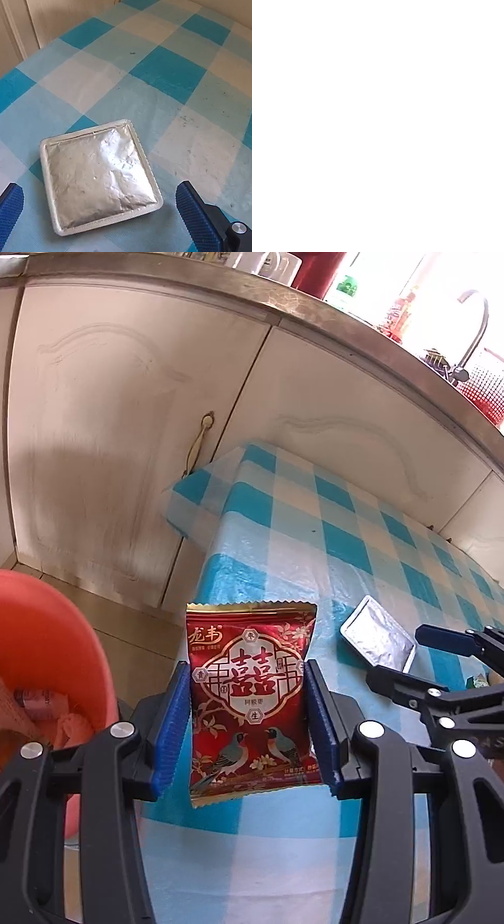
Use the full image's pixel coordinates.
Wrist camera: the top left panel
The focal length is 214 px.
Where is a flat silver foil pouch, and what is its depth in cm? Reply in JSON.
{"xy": [100, 176], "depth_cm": 12.2}
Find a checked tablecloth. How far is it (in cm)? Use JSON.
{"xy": [221, 93], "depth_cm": 16.6}
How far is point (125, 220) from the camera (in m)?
0.12
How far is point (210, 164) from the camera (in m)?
0.13
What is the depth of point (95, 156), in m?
0.13
